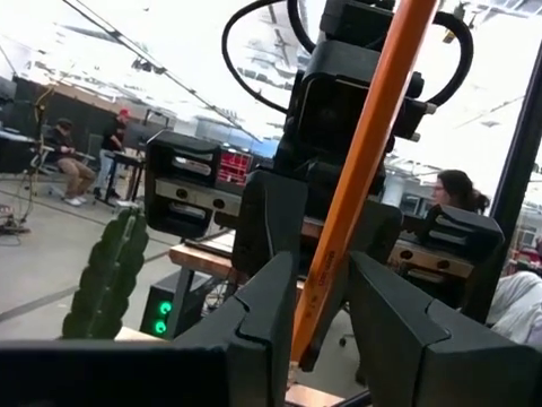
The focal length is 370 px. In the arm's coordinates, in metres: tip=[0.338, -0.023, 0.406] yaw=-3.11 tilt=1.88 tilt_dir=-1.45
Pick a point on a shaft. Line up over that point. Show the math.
Shaft: at (359, 170)
Spot straight below the gripper: (327, 270)
Gap right in the image ≈ 0.000 m
Gap up in the image ≈ -0.009 m (measured in the arm's xy plane; from this camera angle, the point appears above the landing spot)
Image right, in the arm's axes = (cos(yaw), sin(yaw)) = (cos(-3.11), sin(-3.11)) = (-1.000, -0.032)
Image up, in the arm's axes = (-sin(yaw), cos(yaw)) = (0.032, -1.000)
Move = gap right × image right + gap up × image up = 0.000 × (-1.000, -0.032) + (-0.009) × (0.032, -1.000) = (0.000, 0.009) m
Target = tip + move = (0.338, -0.023) + (0.000, 0.009) = (0.338, -0.014) m
Length of the move = √(0.000² + 0.009²) = 0.009 m
Lined up before the move (within 0.02 m)? 0.009 < 0.02, so yes
